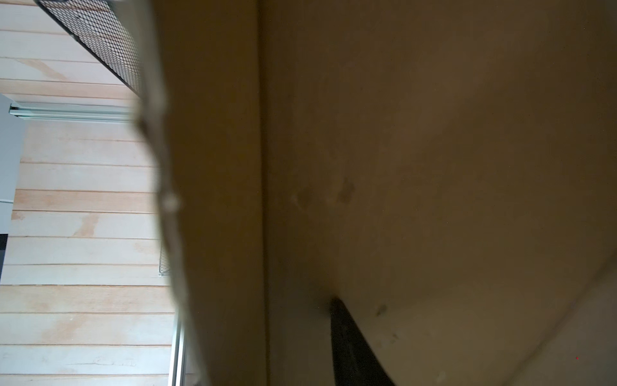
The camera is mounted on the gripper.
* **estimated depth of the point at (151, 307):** 581 millimetres
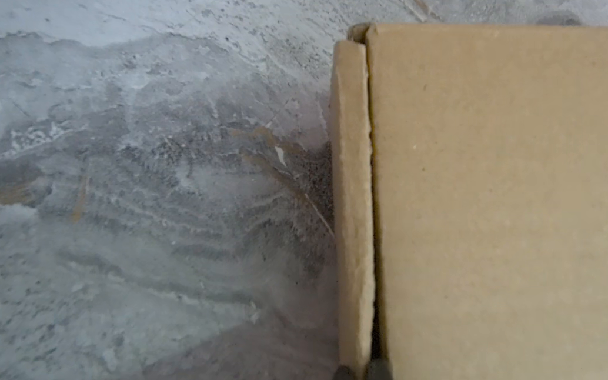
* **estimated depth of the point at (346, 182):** 106 millimetres
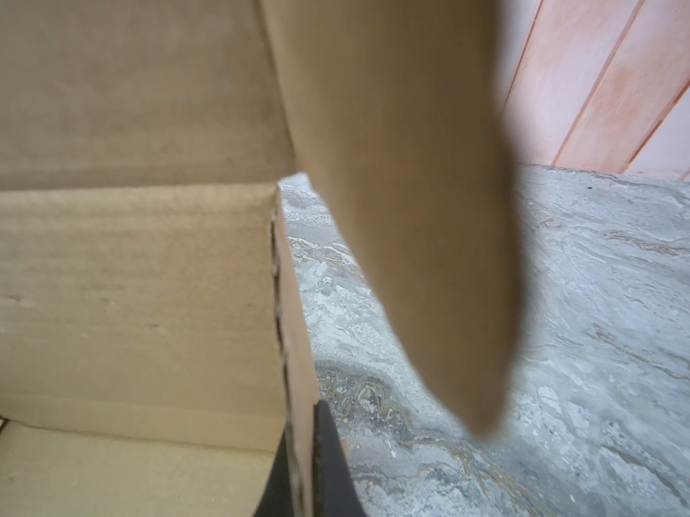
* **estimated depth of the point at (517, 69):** 332 millimetres
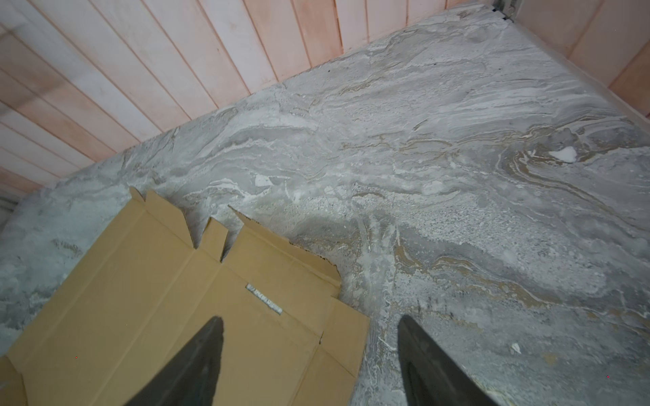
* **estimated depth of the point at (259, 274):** 282 millimetres
